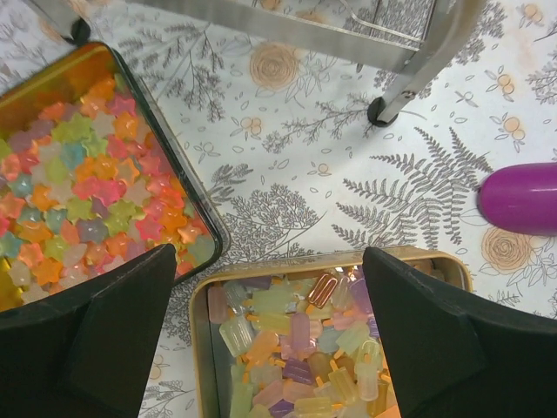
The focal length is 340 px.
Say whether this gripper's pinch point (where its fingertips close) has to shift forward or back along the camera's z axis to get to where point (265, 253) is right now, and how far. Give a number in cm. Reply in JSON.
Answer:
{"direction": "forward", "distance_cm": 12.5}

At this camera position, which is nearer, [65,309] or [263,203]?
[65,309]

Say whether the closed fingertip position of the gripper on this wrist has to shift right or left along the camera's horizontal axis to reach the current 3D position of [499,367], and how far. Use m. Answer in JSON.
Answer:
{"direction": "right", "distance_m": 0.042}

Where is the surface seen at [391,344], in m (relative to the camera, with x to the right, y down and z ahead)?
(0.041, 0.045, 0.115)

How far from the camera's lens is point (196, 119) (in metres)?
0.28

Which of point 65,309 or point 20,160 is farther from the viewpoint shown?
point 20,160

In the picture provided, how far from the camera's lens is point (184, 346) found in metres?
0.27

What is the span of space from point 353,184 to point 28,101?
0.25m

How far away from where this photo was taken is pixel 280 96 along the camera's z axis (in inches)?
10.90

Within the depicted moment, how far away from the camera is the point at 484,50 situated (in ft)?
0.90

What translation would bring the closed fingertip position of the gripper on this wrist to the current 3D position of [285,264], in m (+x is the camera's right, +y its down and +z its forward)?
(0.011, 0.018, 0.089)

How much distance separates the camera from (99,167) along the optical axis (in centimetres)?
26.5

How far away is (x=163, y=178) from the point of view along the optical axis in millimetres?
264

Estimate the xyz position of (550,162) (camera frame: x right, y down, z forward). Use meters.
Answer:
(0.216, -0.038, 0.261)

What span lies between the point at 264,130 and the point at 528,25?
9.07 inches

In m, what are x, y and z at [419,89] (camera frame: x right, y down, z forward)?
(0.088, -0.073, 0.201)

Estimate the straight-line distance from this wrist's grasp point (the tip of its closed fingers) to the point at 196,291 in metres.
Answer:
0.09

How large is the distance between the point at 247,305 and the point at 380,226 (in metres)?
0.12

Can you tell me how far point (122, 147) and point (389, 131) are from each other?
0.21 metres

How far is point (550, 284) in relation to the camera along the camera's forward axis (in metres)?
0.27

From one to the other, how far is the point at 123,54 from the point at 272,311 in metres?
0.24

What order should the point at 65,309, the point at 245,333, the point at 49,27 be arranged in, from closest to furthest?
the point at 65,309 < the point at 245,333 < the point at 49,27

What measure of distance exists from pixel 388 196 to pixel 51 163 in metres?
0.27

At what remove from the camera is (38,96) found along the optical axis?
24.9 centimetres

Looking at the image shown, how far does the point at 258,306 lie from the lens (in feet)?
0.86

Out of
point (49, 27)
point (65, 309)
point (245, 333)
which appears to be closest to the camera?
point (65, 309)

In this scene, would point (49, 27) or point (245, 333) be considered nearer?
point (245, 333)
